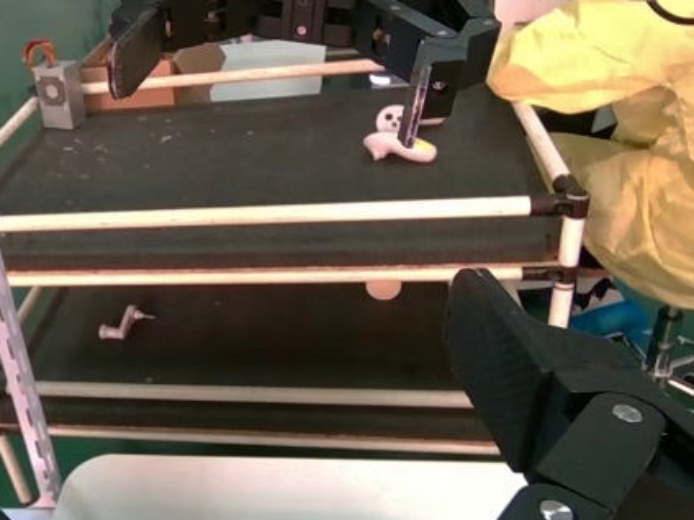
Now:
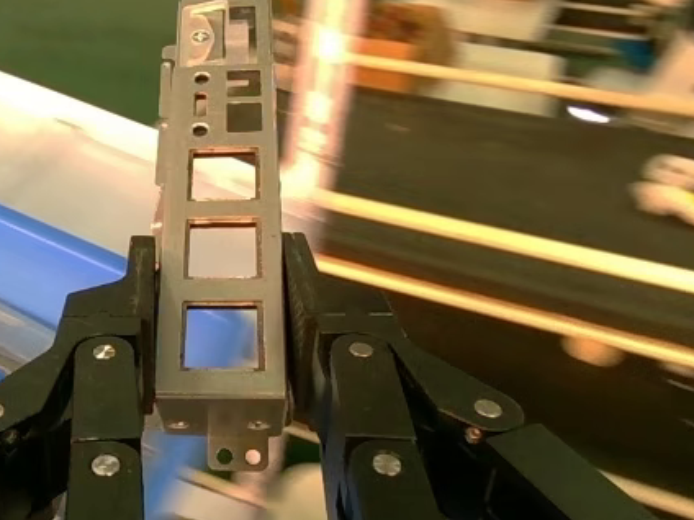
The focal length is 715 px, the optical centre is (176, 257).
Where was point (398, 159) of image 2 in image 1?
[168, 166]
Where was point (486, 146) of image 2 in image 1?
[247, 134]
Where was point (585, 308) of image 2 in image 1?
[330, 255]
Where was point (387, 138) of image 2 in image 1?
[157, 149]
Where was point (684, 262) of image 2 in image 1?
[406, 194]
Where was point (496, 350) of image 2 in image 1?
[310, 311]
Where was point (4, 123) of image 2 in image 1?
out of view
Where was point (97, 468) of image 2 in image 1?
on the gripper
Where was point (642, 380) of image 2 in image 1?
[438, 302]
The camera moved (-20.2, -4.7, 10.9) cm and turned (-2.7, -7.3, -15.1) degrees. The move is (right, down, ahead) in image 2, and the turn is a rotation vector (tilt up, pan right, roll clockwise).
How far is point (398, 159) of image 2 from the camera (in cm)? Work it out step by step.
Same point in image 1: (168, 166)
Lens distortion: small
With the camera's turn undone = (168, 166) rotated by (2.7, 7.3, 15.1) degrees = (288, 144)
Disparity in x = 288 - 398 = -110 px
Pixels from centre = 288 - 176 = 112 px
Depth = (focal length * move right - pixels from centre * move ahead) / disparity = (715 * (-20.2) - 112 * 10.9) / (-110) = (-14443 - 1220.8) / (-110) = -15663.8 / (-110) = 142.4 cm
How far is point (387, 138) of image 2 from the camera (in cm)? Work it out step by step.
Same point in image 1: (157, 149)
Lens distortion: small
With the camera's turn undone = (157, 149) rotated by (2.7, 7.3, 15.1) degrees = (281, 125)
Disparity in x = 281 - 387 = -106 px
Pixels from centre = 281 - 176 = 105 px
Depth = (focal length * move right - pixels from centre * move ahead) / disparity = (715 * (-20.2) - 105 * 10.9) / (-106) = (-14443 - 1144.5) / (-106) = -15587.5 / (-106) = 147.1 cm
